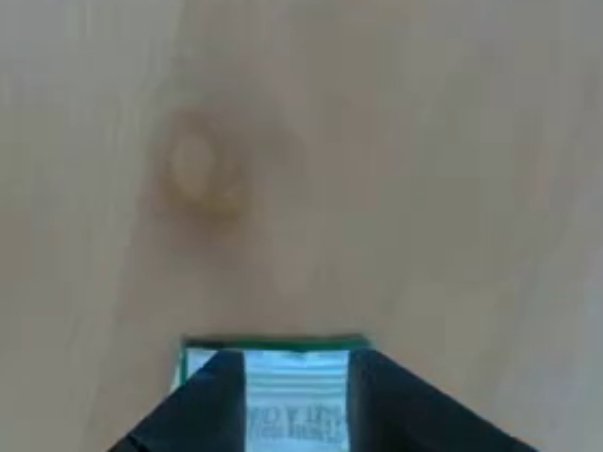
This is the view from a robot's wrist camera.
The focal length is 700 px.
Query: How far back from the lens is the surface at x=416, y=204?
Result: 17.3 cm
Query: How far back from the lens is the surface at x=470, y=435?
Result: 7.6 cm
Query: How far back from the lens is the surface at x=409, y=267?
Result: 17.7 cm
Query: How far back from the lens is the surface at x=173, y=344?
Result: 16.9 cm
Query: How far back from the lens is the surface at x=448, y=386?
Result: 18.8 cm
